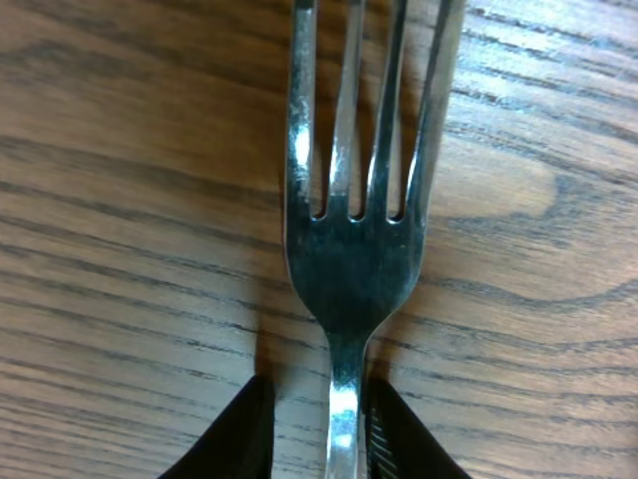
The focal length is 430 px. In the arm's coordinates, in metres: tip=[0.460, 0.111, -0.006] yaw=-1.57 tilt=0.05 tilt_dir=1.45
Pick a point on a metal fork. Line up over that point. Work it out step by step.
Metal fork: at (354, 254)
Going straight down, the gripper lands at: (318, 393)
Offset right in the image ≈ 0.006 m
Offset up in the image ≈ 0.037 m
Image right, in the arm's axes = (cos(yaw), sin(yaw)) = (cos(-1.57), sin(-1.57)) = (0.001, -1.000)
Image up, in the arm's axes = (-sin(yaw), cos(yaw)) = (1.000, 0.001)
Move = offset right * image right + offset up * image up = 0.006 * (0.001, -1.000) + 0.037 * (1.000, 0.001) = (0.037, -0.006) m
New position = tip + move = (0.460, 0.111) + (0.037, -0.006) = (0.497, 0.105) m
Length of the move = sqrt(0.037^2 + (-0.006)^2) = 0.037 m
Lined up to begin with (within 0.02 m)? 0.037 >= 0.02, so no
